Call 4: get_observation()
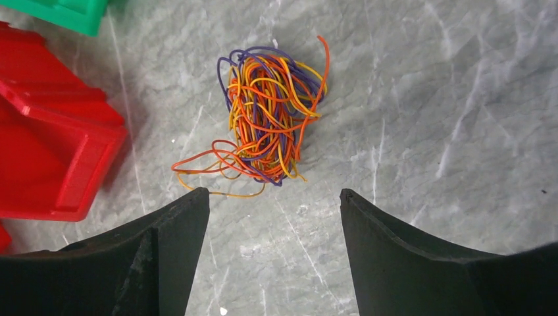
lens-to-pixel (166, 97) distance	25.9 cm
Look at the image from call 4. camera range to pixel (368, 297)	9.8 cm
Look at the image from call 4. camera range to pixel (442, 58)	18.9 cm
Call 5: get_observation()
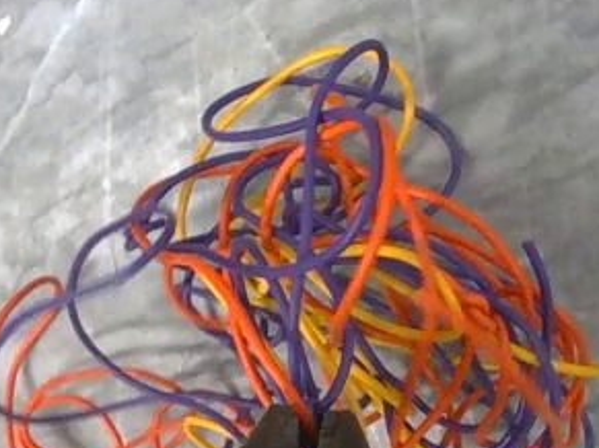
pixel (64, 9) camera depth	20.6 cm
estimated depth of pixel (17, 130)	21.5 cm
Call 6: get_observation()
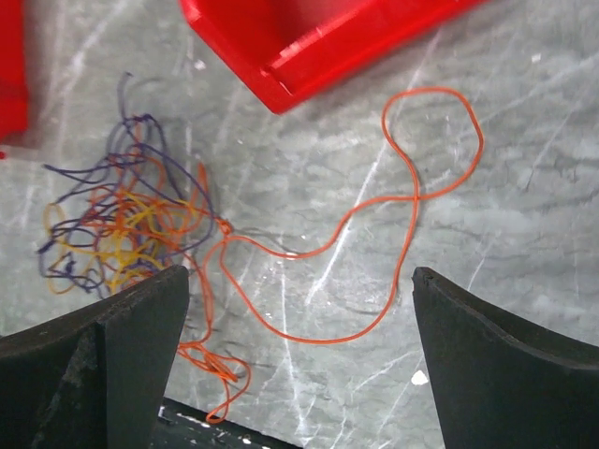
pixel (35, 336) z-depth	8.4 cm
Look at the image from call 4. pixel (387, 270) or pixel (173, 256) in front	Pixel (387, 270)
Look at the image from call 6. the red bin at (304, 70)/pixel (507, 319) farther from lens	The red bin at (304, 70)
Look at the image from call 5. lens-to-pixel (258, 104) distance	19.7 cm
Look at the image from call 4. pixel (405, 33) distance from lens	19.2 cm
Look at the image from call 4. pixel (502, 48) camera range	17.8 cm
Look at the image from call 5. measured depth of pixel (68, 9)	20.6 cm
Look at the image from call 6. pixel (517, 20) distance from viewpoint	19.1 cm
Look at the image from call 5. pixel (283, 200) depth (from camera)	19.6 cm
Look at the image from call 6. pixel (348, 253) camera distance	24.5 cm
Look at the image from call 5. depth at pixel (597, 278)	18.3 cm
